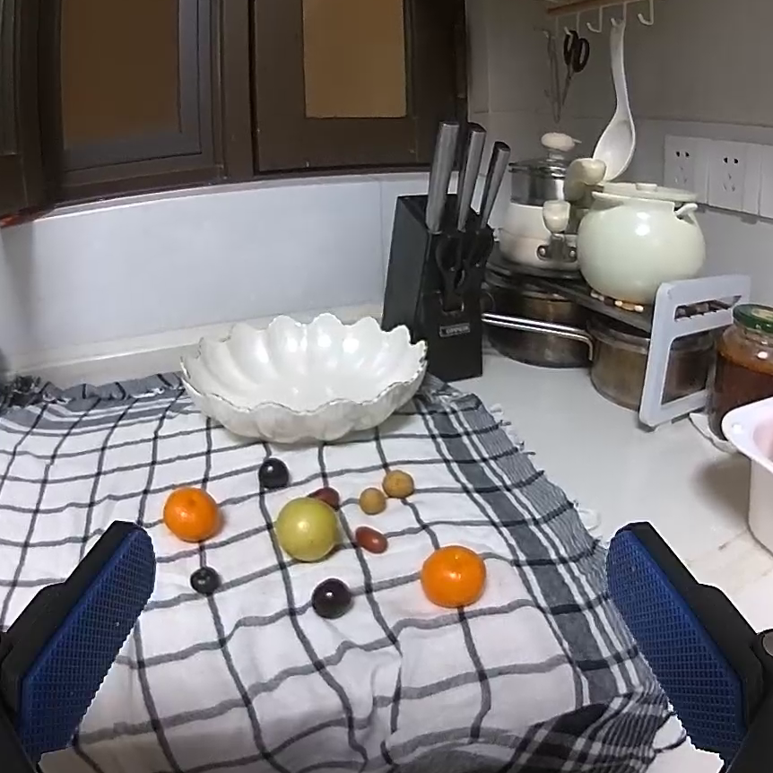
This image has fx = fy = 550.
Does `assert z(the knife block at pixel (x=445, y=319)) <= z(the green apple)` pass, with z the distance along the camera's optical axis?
no
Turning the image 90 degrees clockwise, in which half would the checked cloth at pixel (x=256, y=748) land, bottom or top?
top
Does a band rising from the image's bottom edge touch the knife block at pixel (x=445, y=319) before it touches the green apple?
no
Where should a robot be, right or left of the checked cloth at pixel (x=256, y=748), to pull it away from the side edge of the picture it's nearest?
right
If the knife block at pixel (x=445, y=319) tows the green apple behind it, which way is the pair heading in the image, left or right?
right
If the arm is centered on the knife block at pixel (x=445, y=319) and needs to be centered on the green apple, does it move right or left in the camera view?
left
